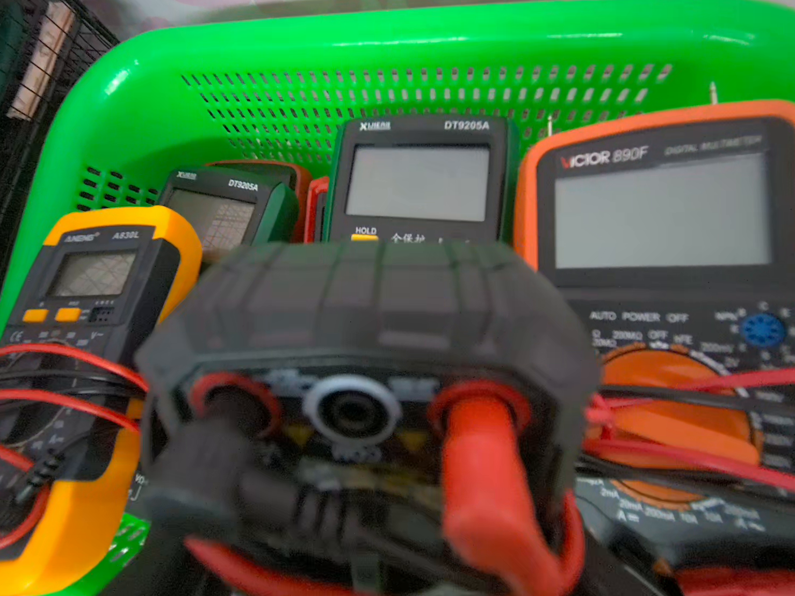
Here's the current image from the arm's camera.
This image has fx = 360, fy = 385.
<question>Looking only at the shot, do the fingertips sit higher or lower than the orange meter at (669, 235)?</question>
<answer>lower</answer>
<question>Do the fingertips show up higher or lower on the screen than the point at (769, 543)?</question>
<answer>higher</answer>
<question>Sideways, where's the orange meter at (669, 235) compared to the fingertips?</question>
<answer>94 mm to the right</answer>
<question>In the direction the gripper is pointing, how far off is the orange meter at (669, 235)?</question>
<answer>46 mm</answer>
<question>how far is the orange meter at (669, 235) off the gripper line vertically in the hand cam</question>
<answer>48 mm up</answer>
